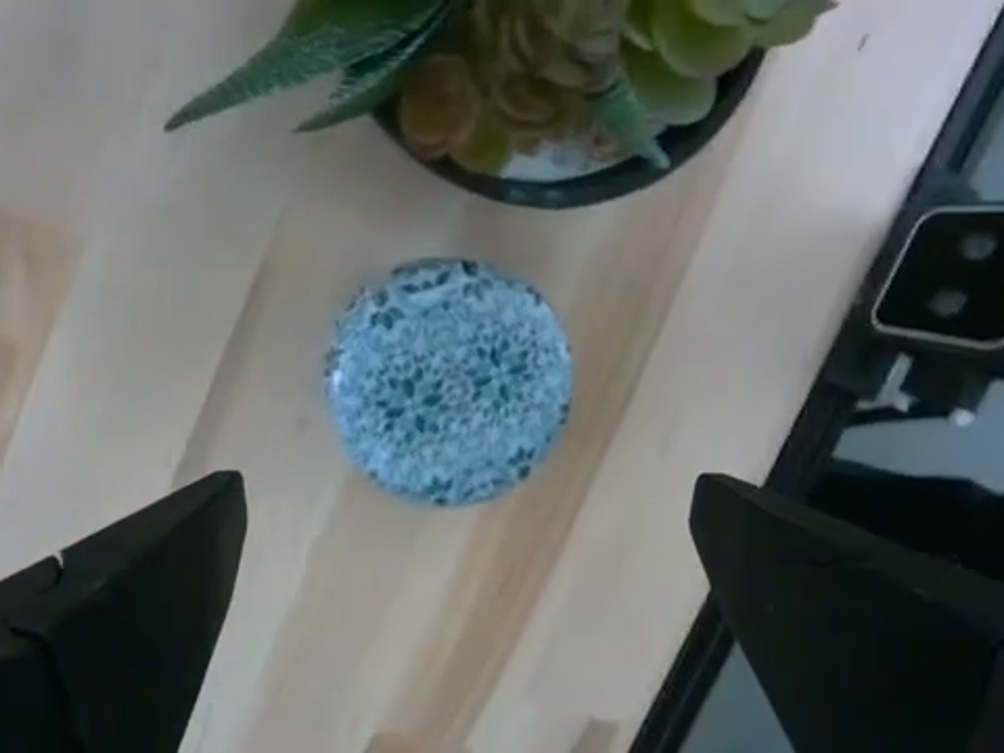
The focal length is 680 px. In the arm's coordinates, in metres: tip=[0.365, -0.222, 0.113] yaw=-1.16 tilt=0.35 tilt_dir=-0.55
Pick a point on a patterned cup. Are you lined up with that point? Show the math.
Patterned cup: pixel (450, 377)
Going straight down, the gripper lands at: (388, 430)
Gap right in the image ≈ 0.014 m
Gap up in the image ≈ 0.012 m
Image right, in the arm's axes = (cos(yaw), sin(yaw)) = (cos(-1.16), sin(-1.16)) = (0.399, -0.917)
Image up, in the arm's axes = (-sin(yaw), cos(yaw)) = (0.917, 0.399)
Move = gap right × image right + gap up × image up = 0.014 × (0.399, -0.917) + 0.012 × (0.917, 0.399) = (0.017, -0.008) m
Goal = tip + move = (0.365, -0.222) + (0.017, -0.008) = (0.382, -0.230) m
Length of the move = √(0.017² + (-0.008)²) = 0.019 m
Lined up (within 0.02 m)? 0.019 < 0.02, so yes
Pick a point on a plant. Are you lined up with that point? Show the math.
Plant: pixel (561, 76)
Going straight down, the gripper lands at: (388, 430)
Gap right in the image ≈ 0.023 m
Gap up in the image ≈ 0.072 m
Image right, in the arm's axes = (cos(yaw), sin(yaw)) = (cos(-1.16), sin(-1.16)) = (0.399, -0.917)
Image up, in the arm's axes = (-sin(yaw), cos(yaw)) = (0.917, 0.399)
Move = gap right × image right + gap up × image up = 0.023 × (0.399, -0.917) + 0.072 × (0.917, 0.399) = (0.075, 0.008) m
Goal = tip + move = (0.365, -0.222) + (0.075, 0.008) = (0.440, -0.214) m
Length of the move = √(0.075² + 0.008²) = 0.075 m
Lined up (within 0.02 m)? 0.075 ≥ 0.02, so no
